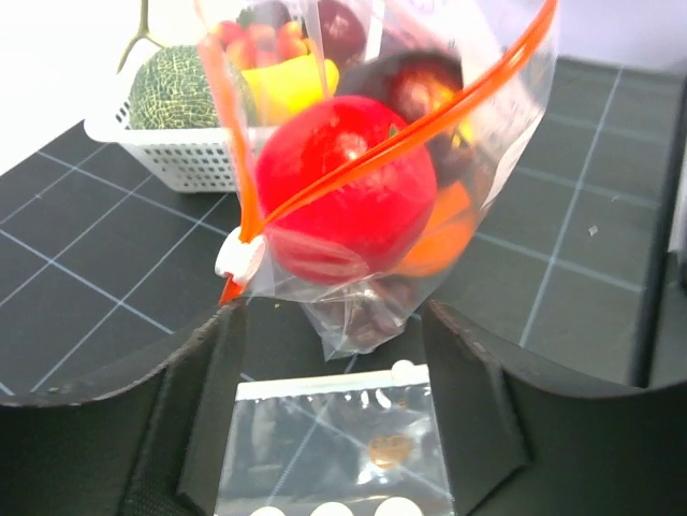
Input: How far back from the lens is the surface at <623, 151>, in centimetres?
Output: 43.9 cm
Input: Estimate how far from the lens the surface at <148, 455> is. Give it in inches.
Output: 2.8 in
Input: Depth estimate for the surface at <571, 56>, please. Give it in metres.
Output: 0.563 m
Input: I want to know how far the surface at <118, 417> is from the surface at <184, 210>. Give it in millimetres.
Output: 417 mm
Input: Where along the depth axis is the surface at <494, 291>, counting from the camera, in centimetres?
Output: 34.9 cm
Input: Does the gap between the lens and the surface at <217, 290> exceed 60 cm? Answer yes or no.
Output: No
